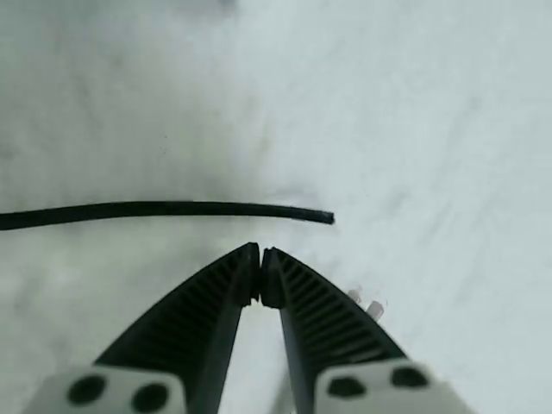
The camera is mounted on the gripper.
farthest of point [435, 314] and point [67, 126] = point [435, 314]
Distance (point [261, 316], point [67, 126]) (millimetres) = 89
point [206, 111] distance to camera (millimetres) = 128
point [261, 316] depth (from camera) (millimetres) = 139
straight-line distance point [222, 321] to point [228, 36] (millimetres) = 89
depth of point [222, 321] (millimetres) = 98
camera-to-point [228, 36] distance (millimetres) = 126
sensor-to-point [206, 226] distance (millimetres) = 132
